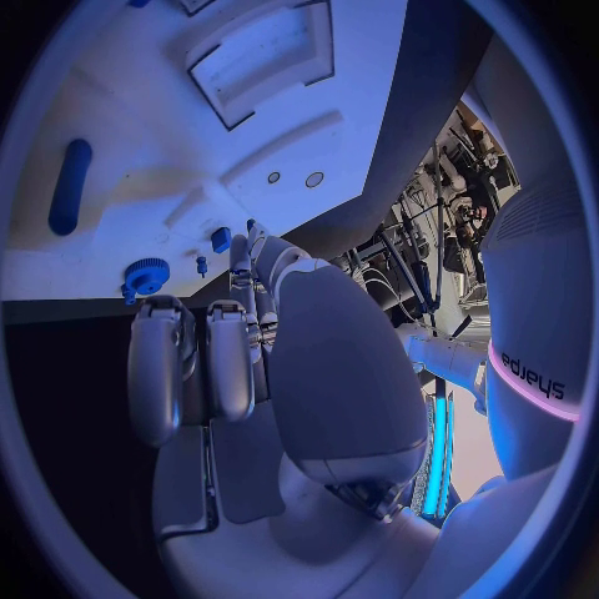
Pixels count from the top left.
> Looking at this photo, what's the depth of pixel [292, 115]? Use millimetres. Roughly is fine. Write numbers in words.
Ninety-five millimetres
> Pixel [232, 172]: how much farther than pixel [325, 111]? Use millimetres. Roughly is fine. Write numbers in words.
Twenty-four millimetres
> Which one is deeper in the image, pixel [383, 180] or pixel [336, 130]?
Pixel [383, 180]
